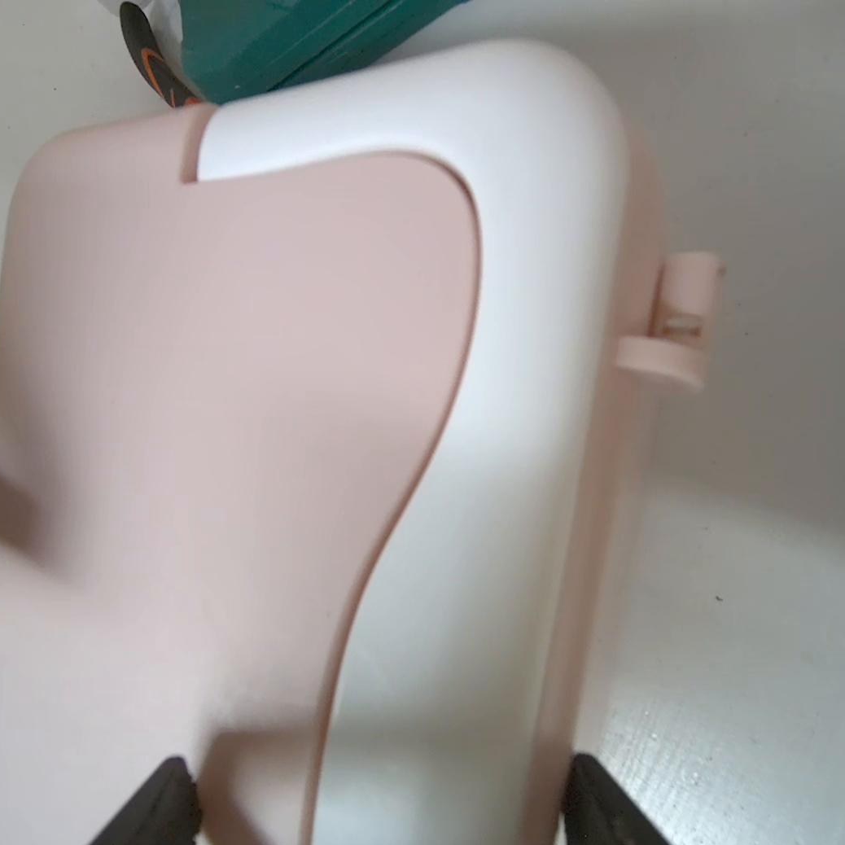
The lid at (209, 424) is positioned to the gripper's left.
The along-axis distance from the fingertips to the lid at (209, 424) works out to 3 centimetres.
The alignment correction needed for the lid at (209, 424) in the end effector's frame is 3 centimetres left and 5 centimetres up.
